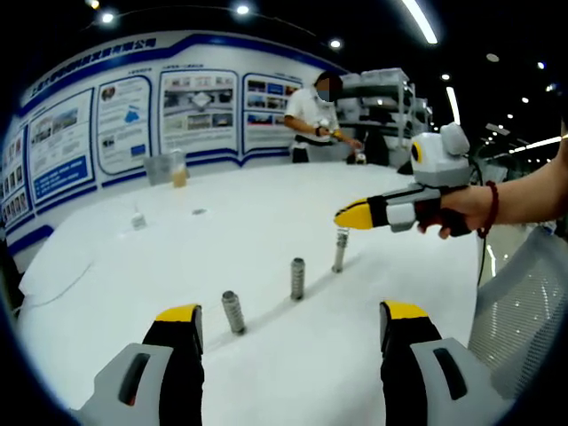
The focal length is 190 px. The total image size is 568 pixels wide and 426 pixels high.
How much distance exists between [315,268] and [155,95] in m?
2.262

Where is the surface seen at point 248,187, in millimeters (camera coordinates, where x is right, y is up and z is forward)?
(-152, 113, 701)

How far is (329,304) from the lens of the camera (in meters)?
0.205

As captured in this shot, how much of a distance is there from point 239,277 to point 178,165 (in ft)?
2.294

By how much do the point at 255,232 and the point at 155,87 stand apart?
2.160 meters

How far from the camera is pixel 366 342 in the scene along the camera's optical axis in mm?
151

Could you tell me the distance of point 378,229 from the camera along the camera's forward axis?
1.273ft

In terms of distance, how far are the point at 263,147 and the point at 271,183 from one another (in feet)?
5.992

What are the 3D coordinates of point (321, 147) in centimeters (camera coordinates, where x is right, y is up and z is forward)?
(29.9, 61.5, 156.8)

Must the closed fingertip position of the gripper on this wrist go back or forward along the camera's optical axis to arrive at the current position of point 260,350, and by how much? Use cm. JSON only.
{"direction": "forward", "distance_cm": 3.4}

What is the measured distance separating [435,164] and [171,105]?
7.443ft

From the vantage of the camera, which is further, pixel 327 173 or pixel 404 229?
pixel 327 173

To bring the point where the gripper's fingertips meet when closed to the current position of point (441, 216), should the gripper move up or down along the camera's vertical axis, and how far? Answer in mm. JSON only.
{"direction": "up", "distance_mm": 59}

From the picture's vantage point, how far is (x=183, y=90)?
58.77 inches

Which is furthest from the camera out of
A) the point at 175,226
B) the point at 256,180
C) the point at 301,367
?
the point at 256,180

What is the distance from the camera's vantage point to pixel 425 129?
8.089ft

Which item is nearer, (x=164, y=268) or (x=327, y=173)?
(x=164, y=268)

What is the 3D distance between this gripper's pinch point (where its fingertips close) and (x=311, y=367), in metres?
0.083

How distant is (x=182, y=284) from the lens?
22.5 centimetres

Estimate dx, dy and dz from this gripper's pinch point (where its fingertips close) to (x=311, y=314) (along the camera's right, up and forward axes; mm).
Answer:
(24, -52, 77)

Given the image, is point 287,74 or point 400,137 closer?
point 400,137

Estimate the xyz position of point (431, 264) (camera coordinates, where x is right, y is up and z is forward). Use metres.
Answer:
(0.257, -0.085, 0.256)

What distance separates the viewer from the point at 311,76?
7.818 ft

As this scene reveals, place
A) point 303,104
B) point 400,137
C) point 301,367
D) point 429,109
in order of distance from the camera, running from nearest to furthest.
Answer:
point 301,367 < point 303,104 < point 400,137 < point 429,109

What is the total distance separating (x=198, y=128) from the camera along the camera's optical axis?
70.70 inches

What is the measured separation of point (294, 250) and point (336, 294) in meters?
0.117

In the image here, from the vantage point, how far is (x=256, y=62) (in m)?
1.830
